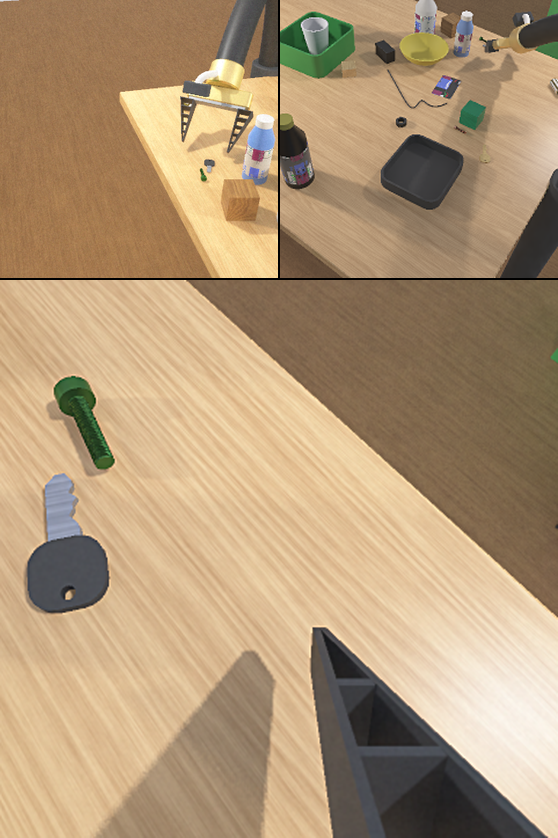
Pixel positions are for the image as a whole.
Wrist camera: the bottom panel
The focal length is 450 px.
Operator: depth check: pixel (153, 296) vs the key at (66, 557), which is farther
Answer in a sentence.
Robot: Pixel (153, 296) is deeper.
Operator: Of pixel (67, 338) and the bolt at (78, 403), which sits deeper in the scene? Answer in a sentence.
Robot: Pixel (67, 338) sits farther back.
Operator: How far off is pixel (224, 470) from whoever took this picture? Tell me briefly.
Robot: Somewhere near 136 millimeters.
